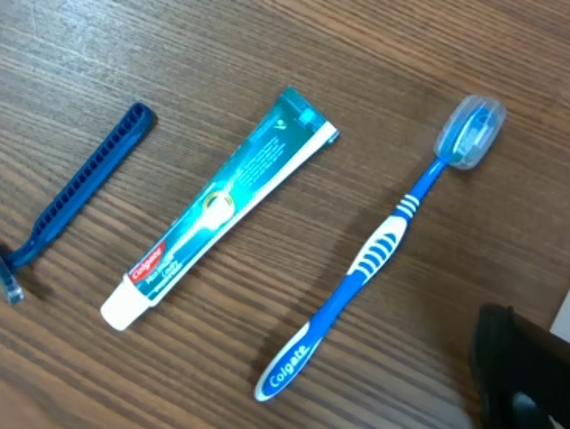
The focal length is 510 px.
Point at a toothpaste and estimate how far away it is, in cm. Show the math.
Position in the image: (295, 130)
Endpoints: (105, 319), (314, 109)
Span in pixels = sqrt((314 - 105)^2 + (319 - 109)^2) = 296 px
Physical span: about 14.6 cm
Depth = focal length * physical span / span in pixels = 510 * 14.6 / 296 = 25.2 cm
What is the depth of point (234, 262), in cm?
26.1
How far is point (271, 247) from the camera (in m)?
0.260
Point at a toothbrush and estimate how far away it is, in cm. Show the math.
Position in the image: (474, 124)
Endpoints: (279, 392), (493, 100)
Span in pixels = sqrt((493 - 279)^2 + (392 - 100)^2) = 362 px
Physical span: about 17.7 cm
Depth = focal length * physical span / span in pixels = 510 * 17.7 / 362 = 24.9 cm
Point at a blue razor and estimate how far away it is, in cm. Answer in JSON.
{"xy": [134, 124], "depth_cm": 25.3}
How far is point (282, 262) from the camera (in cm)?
26.0
